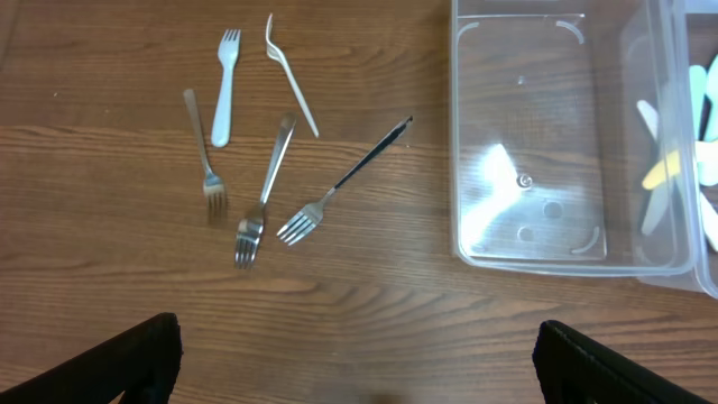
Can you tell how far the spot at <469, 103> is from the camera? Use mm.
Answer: 418 millimeters
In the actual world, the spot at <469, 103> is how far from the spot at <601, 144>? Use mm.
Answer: 150 millimeters
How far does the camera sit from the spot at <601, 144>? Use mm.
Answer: 397 millimeters
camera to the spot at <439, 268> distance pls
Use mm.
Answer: 385 millimeters
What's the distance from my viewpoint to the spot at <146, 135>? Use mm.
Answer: 443 millimeters
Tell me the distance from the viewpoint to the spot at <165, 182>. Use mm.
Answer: 429 millimeters
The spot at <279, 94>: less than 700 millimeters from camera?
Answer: Yes
